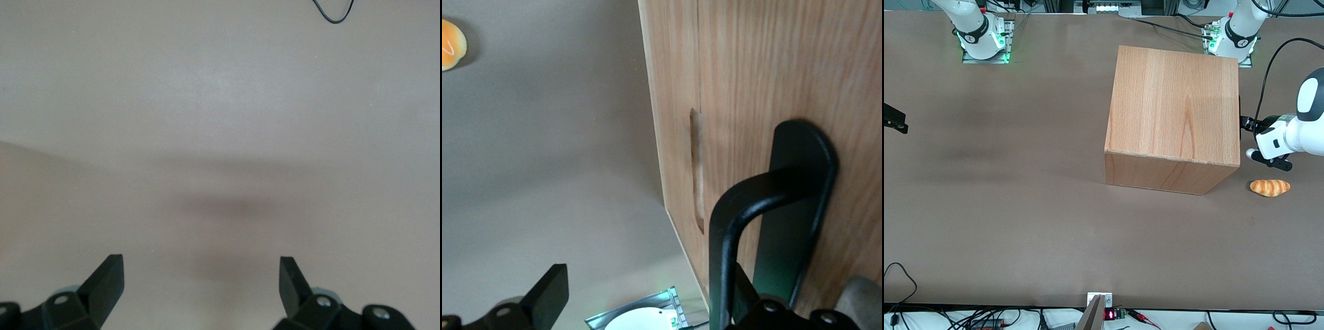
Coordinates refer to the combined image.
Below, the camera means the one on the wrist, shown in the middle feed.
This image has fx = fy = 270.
Give the depth of the top drawer at pixel <772, 82> relative to the camera. Answer in centimetres. No need to be exact. Depth: 11cm.
Give the depth of the long black handle at pixel <766, 227> relative to the camera. Answer in centimetres. No need to be exact. Depth: 13cm.
Give the depth of pixel <471, 35> relative to the camera. Answer in centimetres. No need to be exact. Depth: 26cm.
Give the depth of pixel <615, 290> relative to the camera. Answer in centimetres. No need to be exact. Depth: 52cm.
Give the depth of pixel <687, 184> relative to the camera. Answer in centimetres. No need to be exact. Depth: 27cm.
Give the depth of pixel <562, 285> relative to the camera. Answer in centimetres. No need to be exact. Depth: 14cm.
Tell me the distance between the top drawer at pixel <772, 82> and the long black handle at pixel <766, 227>. Answer in centimetres. No need to be exact. It comes to 7cm.
How far is pixel <742, 220> from me, looking through this camera? Answer in centimetres. No need to be exact. Approximately 10cm.
